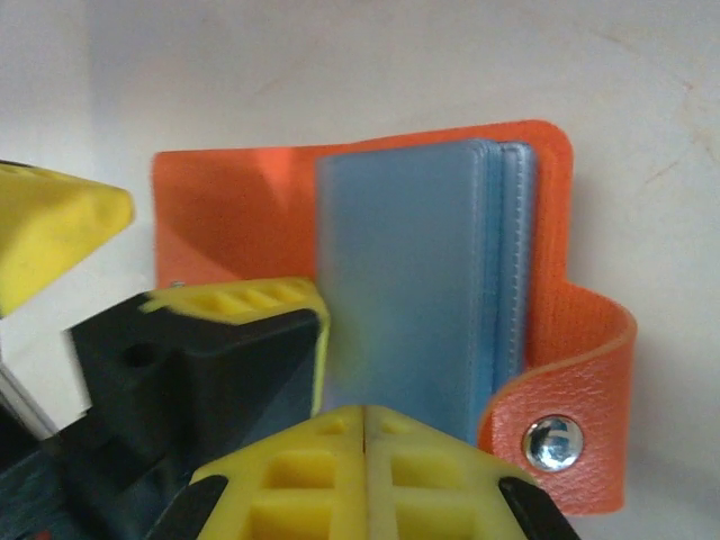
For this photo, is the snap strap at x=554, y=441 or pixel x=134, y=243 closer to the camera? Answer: The snap strap at x=554, y=441.
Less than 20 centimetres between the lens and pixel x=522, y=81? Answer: Yes.
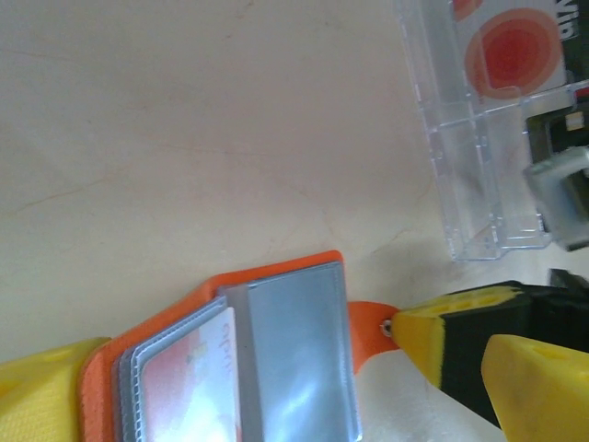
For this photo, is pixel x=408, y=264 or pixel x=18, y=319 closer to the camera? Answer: Pixel x=18, y=319.
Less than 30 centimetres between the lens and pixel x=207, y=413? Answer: Yes.
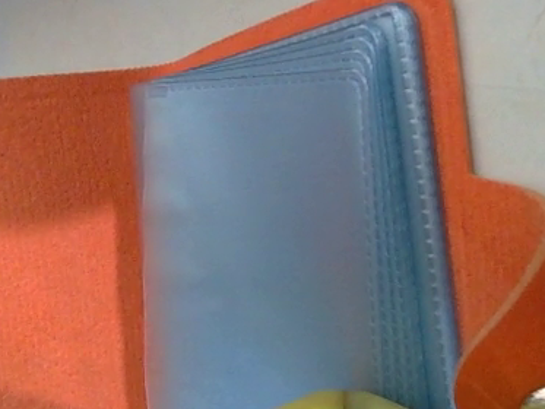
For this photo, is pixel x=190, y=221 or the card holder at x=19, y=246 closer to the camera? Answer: Pixel x=190, y=221.
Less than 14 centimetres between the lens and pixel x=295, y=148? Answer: Yes.
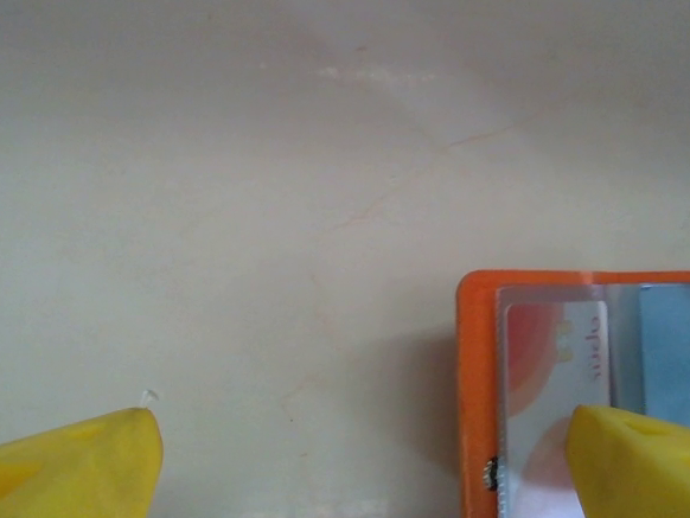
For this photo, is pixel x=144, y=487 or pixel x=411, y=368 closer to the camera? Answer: Pixel x=144, y=487.
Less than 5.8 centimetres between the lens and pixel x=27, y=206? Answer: No.
